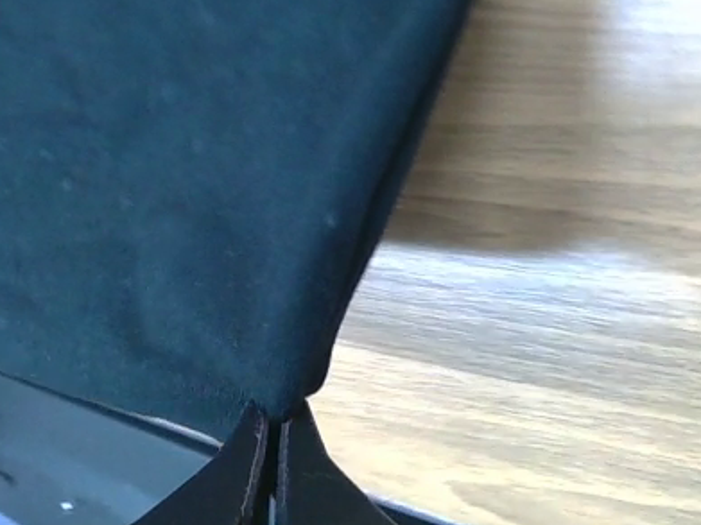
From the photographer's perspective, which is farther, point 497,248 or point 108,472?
point 108,472

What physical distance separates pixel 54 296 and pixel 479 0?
0.547 feet

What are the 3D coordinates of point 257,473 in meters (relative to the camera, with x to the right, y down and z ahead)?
(-0.013, 0.030, 0.098)

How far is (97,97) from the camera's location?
24.9 centimetres

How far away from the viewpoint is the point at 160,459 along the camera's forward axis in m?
0.348

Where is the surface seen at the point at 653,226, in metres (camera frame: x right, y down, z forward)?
(0.077, -0.009, 0.186)

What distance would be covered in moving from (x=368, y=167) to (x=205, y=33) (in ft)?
0.249

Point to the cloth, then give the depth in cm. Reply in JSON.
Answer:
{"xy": [142, 137], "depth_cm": 24.1}

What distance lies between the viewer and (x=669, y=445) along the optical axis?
201 mm

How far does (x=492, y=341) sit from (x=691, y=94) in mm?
88

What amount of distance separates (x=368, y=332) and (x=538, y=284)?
0.066 m

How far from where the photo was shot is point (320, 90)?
0.670 ft

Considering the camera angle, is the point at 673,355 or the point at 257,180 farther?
the point at 257,180

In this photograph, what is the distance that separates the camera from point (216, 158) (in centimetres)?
22.5

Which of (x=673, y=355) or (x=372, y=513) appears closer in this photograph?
(x=372, y=513)

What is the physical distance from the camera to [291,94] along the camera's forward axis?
20.9cm

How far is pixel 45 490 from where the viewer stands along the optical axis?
43.8 cm

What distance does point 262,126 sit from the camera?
0.215 m
